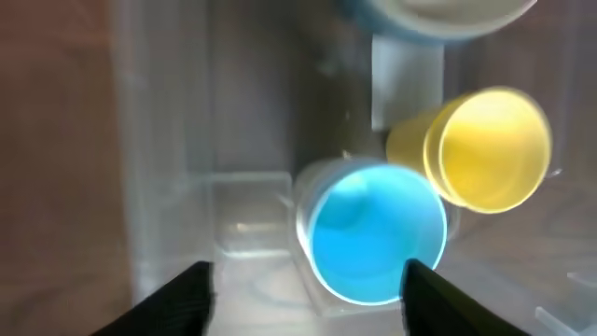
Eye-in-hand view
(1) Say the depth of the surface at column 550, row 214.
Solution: Roughly 32.9 cm.
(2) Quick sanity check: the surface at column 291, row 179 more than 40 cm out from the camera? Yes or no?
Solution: no
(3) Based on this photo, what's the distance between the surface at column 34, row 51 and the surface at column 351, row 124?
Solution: About 25.9 cm.
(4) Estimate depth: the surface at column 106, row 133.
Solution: Around 24.6 cm.
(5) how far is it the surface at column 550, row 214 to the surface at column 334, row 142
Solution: roughly 26.0 cm
